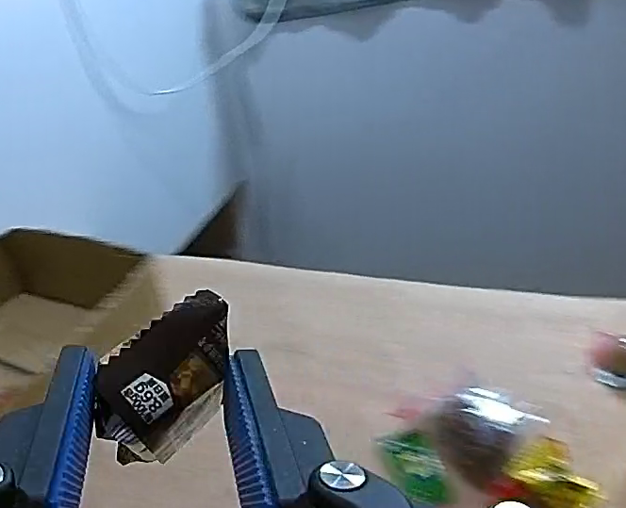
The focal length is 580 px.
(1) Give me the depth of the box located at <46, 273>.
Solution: 42.0cm
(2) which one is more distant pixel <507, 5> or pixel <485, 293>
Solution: pixel <507, 5>
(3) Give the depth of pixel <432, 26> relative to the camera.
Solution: 70.5cm
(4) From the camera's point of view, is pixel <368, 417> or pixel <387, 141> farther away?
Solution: pixel <387, 141>
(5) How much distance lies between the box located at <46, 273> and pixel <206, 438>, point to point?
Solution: 20.5cm
